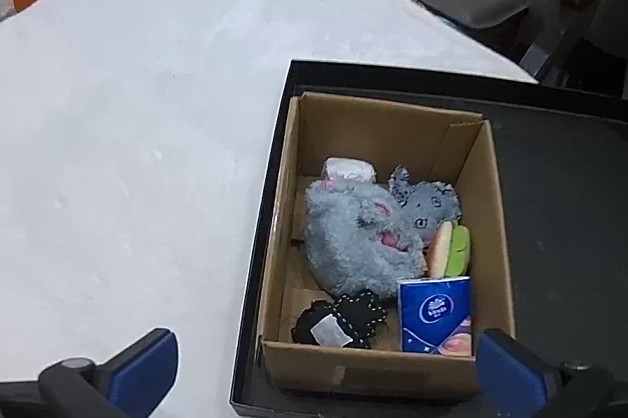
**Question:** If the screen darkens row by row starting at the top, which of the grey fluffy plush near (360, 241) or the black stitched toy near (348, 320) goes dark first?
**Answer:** the grey fluffy plush

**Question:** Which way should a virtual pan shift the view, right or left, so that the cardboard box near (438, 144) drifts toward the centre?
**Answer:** right

